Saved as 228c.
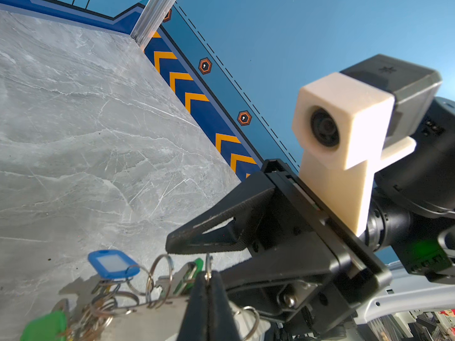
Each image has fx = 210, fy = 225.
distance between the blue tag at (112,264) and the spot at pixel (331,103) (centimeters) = 15.4
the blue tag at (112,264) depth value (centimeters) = 13.7
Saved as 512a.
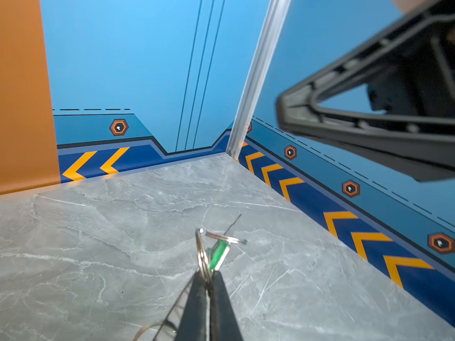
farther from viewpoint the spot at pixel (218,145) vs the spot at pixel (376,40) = spot at pixel (218,145)
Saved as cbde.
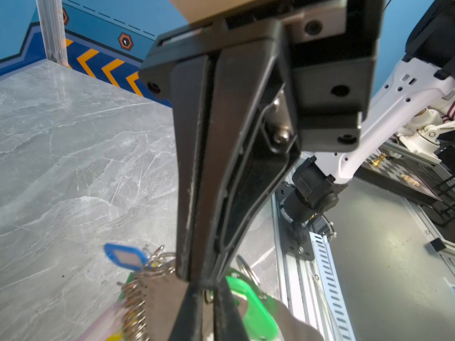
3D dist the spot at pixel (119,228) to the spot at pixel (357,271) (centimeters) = 49.2
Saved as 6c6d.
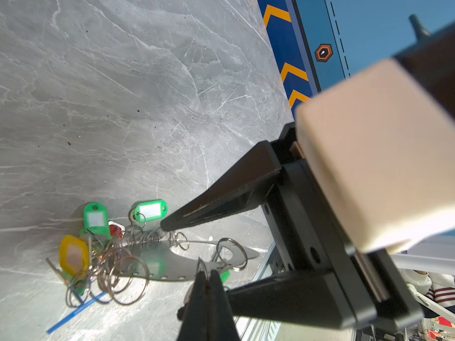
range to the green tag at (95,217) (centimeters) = 20.7
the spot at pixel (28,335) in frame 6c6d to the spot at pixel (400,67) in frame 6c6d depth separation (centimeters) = 12.3
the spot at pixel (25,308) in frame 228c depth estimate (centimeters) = 18.7
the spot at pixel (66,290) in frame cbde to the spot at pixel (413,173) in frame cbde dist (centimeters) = 111.9
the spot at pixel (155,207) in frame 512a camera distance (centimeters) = 48.0
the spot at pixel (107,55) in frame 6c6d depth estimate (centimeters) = 24.1
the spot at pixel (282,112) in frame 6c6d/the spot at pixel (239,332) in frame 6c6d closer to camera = spot at pixel (239,332) in frame 6c6d
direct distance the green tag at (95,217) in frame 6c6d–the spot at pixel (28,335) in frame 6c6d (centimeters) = 9.8
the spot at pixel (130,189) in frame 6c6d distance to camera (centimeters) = 24.5
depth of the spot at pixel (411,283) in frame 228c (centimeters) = 36.4
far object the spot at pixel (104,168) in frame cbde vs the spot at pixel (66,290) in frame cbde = spot at pixel (104,168) in frame cbde
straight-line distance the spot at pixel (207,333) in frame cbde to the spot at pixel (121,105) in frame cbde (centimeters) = 59.8
